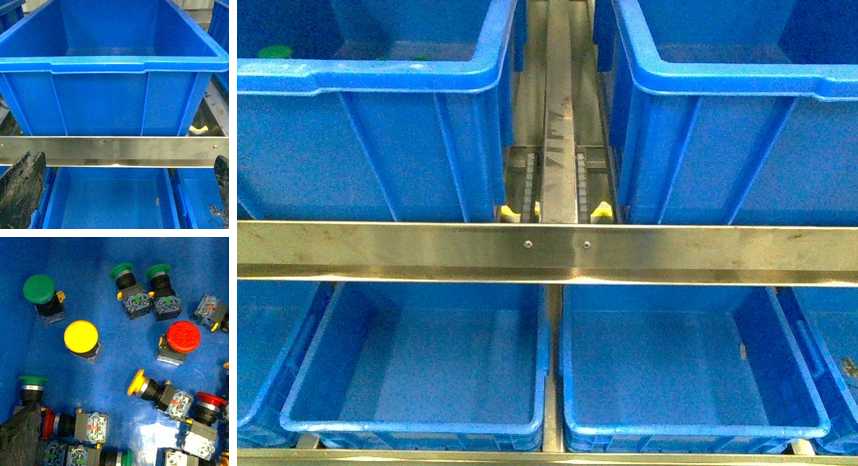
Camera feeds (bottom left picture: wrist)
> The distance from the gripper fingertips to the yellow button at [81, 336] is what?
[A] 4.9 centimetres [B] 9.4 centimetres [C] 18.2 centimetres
C
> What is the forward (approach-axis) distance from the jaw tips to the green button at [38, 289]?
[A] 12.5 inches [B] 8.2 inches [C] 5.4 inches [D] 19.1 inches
B
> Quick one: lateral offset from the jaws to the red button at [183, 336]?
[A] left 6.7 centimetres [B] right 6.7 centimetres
B
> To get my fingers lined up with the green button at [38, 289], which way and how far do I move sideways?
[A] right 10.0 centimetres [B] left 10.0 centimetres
B
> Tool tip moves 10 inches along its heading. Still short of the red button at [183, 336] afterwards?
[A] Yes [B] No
B
